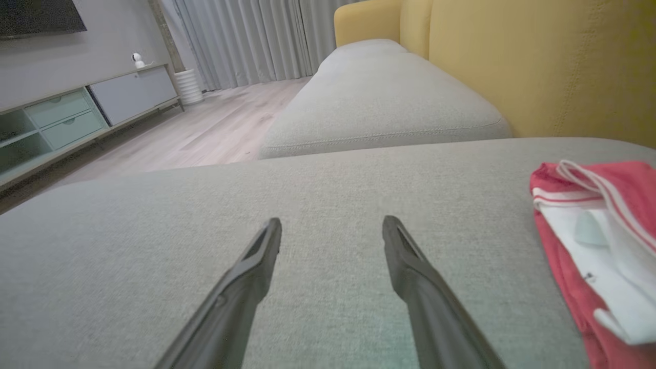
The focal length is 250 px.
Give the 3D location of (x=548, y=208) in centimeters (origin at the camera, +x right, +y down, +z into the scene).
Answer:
(14.8, 0.2, 16.6)

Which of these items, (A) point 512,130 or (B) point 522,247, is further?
(A) point 512,130

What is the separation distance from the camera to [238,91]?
3.29m

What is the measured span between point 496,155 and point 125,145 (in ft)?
8.51

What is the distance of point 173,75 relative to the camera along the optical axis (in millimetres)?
2632

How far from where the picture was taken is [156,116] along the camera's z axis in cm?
277.7

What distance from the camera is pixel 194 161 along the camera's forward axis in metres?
1.47

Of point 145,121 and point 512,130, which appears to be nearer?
point 512,130

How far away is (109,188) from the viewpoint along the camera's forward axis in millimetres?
391

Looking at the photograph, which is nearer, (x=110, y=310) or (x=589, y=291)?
(x=589, y=291)

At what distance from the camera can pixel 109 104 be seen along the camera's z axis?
6.272ft

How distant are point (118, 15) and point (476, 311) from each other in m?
3.54

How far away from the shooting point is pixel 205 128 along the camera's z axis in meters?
2.02

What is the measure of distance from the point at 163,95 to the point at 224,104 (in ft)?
1.89

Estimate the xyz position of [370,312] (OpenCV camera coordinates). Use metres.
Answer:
(0.026, 0.066, 0.155)

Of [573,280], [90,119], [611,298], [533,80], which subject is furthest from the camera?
[90,119]

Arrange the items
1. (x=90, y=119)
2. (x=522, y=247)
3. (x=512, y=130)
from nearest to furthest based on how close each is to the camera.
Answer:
(x=522, y=247)
(x=512, y=130)
(x=90, y=119)

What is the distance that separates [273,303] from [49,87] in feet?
9.03

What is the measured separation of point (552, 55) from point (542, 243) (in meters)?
0.43

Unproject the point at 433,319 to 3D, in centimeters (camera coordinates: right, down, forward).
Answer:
(2.8, 3.0, 6.7)

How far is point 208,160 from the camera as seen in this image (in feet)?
4.75

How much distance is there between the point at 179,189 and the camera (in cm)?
33.7

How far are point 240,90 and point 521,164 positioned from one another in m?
3.58
